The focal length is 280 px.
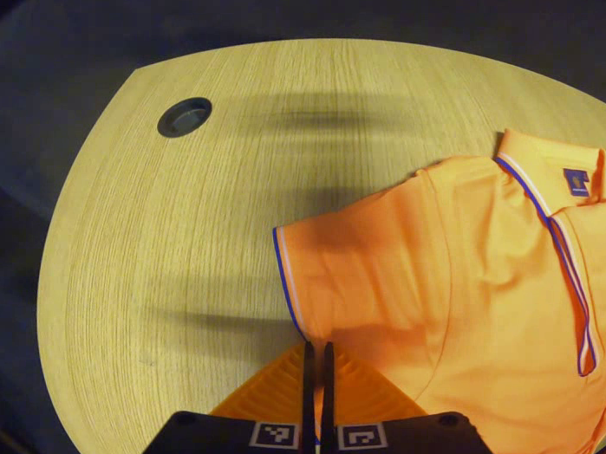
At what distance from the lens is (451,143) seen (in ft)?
0.63

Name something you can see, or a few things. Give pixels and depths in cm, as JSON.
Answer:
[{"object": "wooden table", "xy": [170, 262], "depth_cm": 17.9}]

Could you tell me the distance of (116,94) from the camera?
0.28 meters

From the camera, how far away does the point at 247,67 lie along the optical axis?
25.1 cm

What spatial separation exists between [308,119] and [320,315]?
0.17 metres

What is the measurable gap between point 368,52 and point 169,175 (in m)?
0.25

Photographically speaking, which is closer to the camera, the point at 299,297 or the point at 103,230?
the point at 299,297

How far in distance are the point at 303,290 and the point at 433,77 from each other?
0.27 metres

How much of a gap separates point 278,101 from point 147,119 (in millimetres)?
144

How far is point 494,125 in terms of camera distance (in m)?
0.20

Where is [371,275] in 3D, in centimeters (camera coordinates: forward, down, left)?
(15.3, 3.1, -3.9)

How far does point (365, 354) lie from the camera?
0.447 feet

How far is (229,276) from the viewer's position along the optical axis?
0.561ft

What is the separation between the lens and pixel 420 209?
0.538 feet

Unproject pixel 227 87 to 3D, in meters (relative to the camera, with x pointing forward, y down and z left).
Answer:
(0.240, -0.160, 0.078)

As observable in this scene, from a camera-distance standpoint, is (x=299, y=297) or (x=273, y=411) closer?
(x=273, y=411)

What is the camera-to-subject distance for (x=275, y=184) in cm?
19.1

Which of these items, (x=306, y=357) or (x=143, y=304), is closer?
(x=306, y=357)
